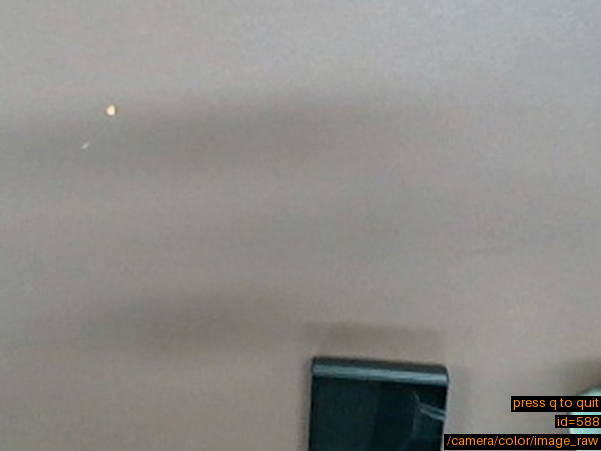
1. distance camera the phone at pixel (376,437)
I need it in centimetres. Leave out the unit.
42.1
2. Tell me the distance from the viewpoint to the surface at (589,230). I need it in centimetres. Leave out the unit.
39.3
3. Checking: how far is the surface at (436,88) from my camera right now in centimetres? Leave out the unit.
38.5
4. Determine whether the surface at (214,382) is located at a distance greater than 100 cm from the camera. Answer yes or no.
no
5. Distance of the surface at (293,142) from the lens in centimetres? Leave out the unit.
39.8
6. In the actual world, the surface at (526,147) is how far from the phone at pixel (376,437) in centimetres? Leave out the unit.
16.8
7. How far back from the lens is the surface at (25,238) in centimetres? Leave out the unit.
42.5
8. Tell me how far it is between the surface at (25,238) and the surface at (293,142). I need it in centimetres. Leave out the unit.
15.0
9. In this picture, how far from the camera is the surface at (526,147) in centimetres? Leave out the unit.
38.7
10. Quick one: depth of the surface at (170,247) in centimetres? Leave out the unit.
41.8
